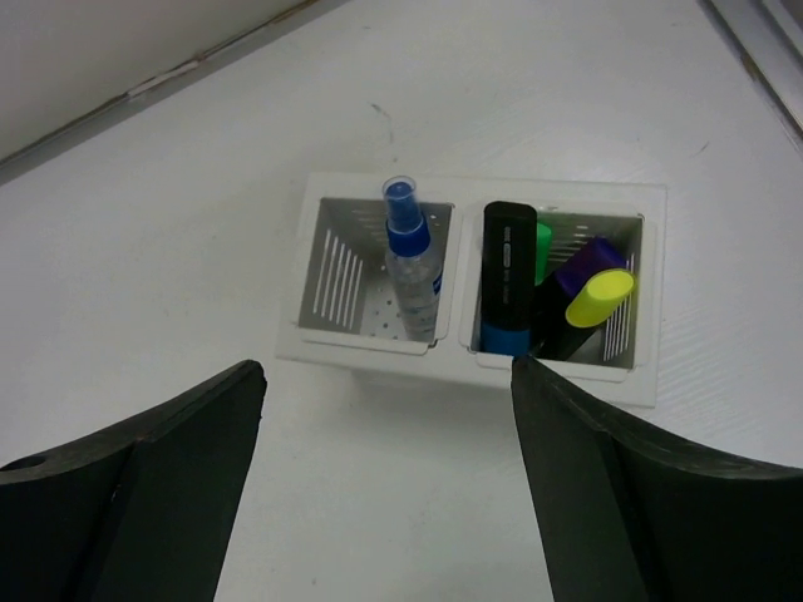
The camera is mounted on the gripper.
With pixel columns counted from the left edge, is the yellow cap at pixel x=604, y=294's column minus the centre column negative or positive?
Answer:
Positive.
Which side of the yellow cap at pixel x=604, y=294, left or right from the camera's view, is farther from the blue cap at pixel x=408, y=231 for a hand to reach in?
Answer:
Right.
